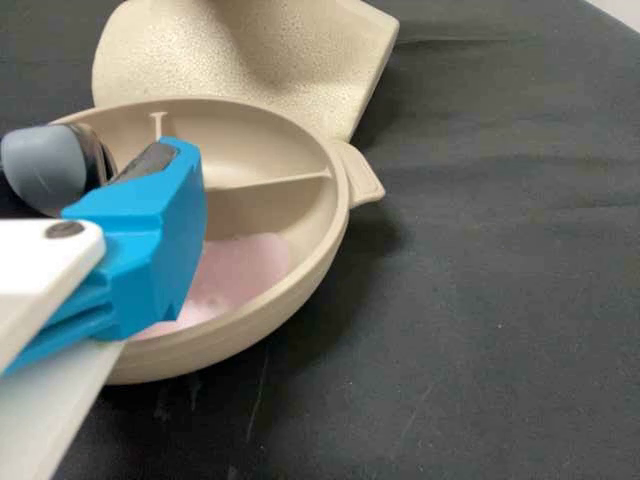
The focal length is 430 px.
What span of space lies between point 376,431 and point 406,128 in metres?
0.23

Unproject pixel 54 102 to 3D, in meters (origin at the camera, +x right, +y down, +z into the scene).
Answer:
(-0.208, -0.109, 0.348)

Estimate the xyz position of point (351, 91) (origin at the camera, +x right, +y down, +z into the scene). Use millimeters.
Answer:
(22, -103, 302)

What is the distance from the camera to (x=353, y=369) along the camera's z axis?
0.20m

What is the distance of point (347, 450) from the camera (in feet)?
0.57

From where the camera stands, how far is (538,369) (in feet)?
0.64

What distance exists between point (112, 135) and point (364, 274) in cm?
16.0

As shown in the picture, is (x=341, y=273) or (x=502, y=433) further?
(x=341, y=273)

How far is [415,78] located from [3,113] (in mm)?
332

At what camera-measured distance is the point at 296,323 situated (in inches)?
8.41

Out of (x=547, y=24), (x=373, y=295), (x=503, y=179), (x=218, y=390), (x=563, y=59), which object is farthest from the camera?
(x=547, y=24)

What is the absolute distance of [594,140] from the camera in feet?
1.03

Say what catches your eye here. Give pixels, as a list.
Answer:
- spoon (45,165)
- pink food (234,265)

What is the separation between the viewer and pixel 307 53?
29.9cm

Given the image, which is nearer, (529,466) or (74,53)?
(529,466)

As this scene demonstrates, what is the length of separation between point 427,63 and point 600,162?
18.3cm

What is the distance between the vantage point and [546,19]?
482 millimetres

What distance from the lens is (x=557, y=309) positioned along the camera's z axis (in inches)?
8.56
